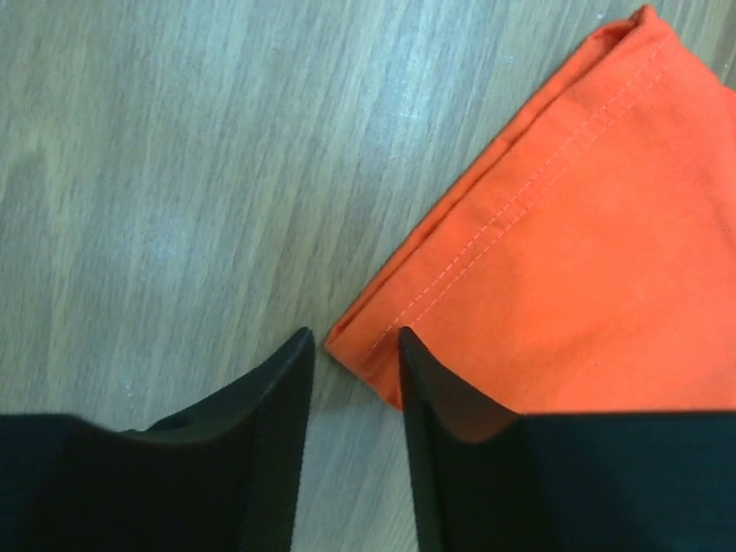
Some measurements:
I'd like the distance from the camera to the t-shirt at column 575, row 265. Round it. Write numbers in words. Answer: Six inches.
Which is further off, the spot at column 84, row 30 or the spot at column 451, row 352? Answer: The spot at column 451, row 352.
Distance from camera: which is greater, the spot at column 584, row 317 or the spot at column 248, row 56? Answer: The spot at column 584, row 317.
